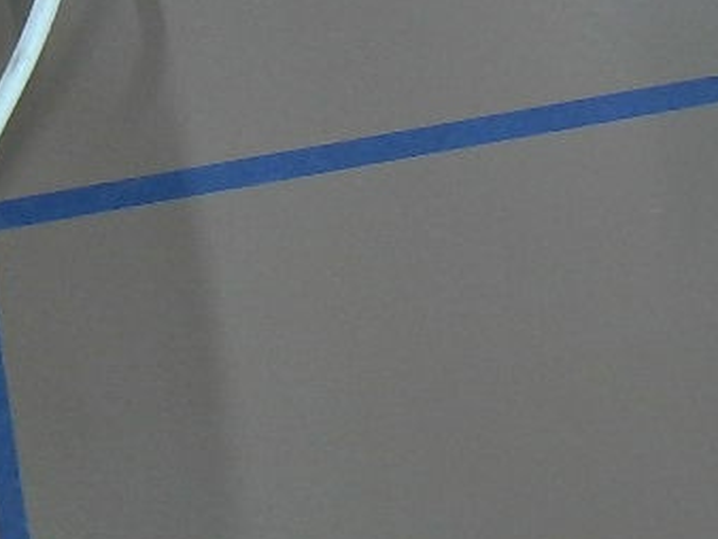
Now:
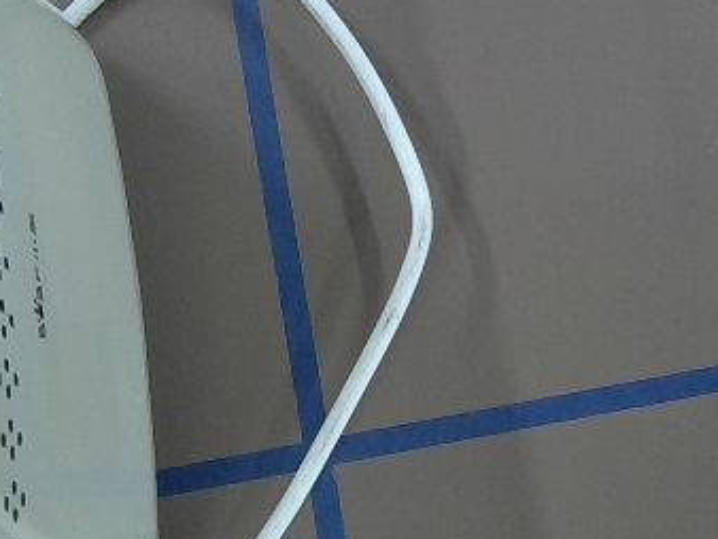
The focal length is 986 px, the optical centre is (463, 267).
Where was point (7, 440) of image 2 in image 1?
out of view
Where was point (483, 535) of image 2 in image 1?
[146, 307]
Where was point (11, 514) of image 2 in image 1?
out of view
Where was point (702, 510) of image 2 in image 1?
[387, 280]
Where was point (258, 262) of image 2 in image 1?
out of view
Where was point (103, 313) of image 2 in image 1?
out of view
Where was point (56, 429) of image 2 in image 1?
out of view
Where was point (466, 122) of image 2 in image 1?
out of view
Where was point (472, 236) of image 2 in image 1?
out of view
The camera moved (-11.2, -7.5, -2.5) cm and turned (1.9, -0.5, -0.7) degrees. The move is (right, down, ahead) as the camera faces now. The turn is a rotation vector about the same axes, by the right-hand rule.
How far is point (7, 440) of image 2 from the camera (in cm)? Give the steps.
Same point in image 1: out of view, so can't triangulate
Estimated depth ≈ 21.2 cm
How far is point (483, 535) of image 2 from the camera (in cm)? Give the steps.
Same point in image 1: (146, 307)
Lens distortion: small
Corrected for the turn = (146, 307) rotated by (-1.9, 0.5, 0.7) degrees = (154, 336)
Disparity in x = 154 - 483 = -329 px
Pixels from centre = 154 - 463 = -309 px
Depth = (focal length × move right - pixels from centre × move ahead) / disparity = (986 × (-11.2) - (-309) × (-2.5)) / (-329) = (-11043.2 - 772.5) / (-329) = -11815.7 / (-329) = 35.9 cm
